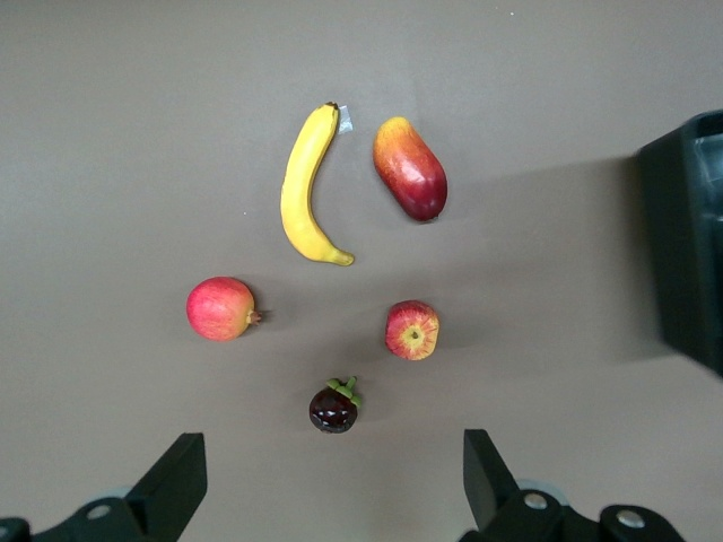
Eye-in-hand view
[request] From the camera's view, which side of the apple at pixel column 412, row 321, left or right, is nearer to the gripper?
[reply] Left
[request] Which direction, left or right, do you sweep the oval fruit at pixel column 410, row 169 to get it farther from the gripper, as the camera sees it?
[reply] Right
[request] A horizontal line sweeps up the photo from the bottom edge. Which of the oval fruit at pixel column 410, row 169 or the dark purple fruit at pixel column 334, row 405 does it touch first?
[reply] The dark purple fruit
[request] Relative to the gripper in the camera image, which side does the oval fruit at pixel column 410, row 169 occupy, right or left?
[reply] Right
